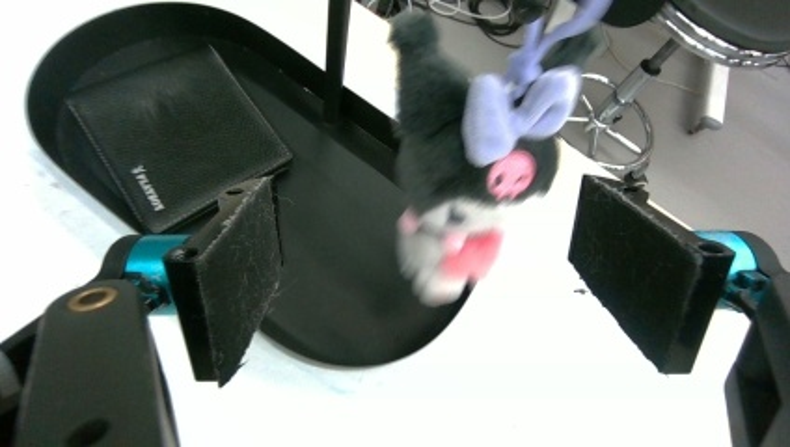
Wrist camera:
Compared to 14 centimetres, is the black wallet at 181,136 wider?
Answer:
no
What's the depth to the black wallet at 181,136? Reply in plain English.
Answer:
The distance from the camera to the black wallet at 181,136 is 25.1 centimetres.
